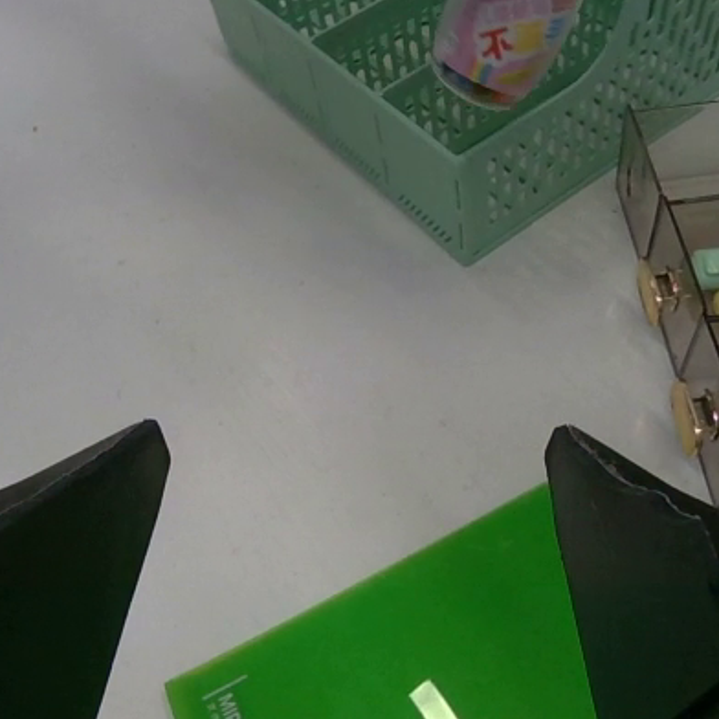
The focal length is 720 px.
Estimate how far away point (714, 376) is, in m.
0.341
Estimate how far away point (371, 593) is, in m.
0.359
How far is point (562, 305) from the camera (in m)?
0.441
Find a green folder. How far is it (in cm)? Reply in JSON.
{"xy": [435, 677], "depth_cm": 33.3}
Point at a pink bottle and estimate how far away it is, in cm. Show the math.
Pixel: (508, 13)
Edges: (450, 0), (560, 47)
Apparent size = sqrt((560 - 450)^2 + (47 - 0)^2) = 120 px
Real size: about 4.8 cm
Depth = focal length * real size / apparent size = 720 * 4.8 / 120 = 28.8 cm
